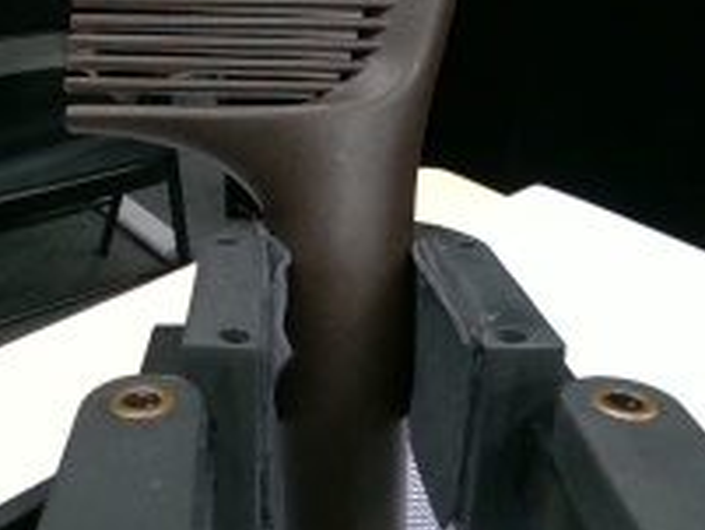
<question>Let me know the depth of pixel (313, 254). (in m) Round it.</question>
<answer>approx. 0.10 m</answer>
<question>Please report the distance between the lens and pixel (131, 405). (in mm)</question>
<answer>approx. 72 mm</answer>
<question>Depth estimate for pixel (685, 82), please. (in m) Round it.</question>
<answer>approx. 1.16 m</answer>
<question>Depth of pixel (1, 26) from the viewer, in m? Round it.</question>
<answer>approx. 0.91 m</answer>
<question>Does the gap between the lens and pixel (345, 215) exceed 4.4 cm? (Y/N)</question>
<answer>Y</answer>
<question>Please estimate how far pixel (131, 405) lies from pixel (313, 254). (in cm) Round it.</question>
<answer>approx. 3 cm</answer>
